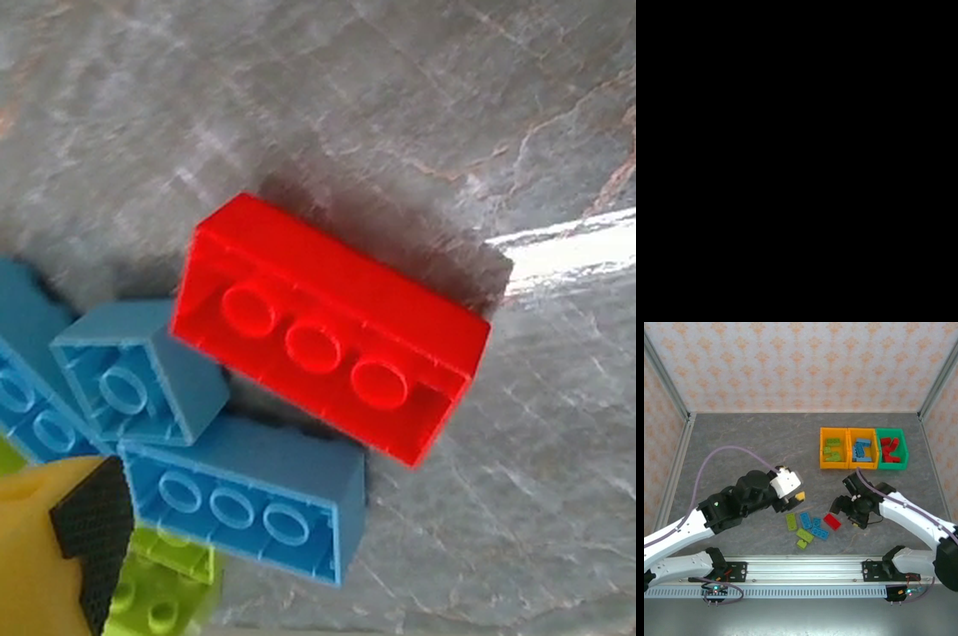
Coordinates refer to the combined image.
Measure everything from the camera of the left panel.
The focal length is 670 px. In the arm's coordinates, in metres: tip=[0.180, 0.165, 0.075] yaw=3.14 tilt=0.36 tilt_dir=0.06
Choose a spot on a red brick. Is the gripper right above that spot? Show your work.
Red brick: pixel (330, 327)
Spot straight below the gripper: (501, 273)
Gap right in the picture: about -0.030 m
Gap up in the picture: about -0.007 m
Picture right, in the arm's axes = (cos(yaw), sin(yaw)) = (cos(3.14), sin(3.14)) = (-1.000, 0.002)
Picture up, in the arm's axes = (-sin(yaw), cos(yaw)) = (-0.002, -1.000)
Move = gap right * picture right + gap up * picture up = -0.030 * (-1.000, 0.002) + (-0.007) * (-0.002, -1.000) = (0.030, 0.007) m
Goal = tip + move = (0.180, 0.165) + (0.030, 0.007) = (0.210, 0.172) m
Length of the move = sqrt(0.030^2 + 0.007^2) = 0.031 m
Lined up (within 0.02 m)? 0.031 >= 0.02, so no
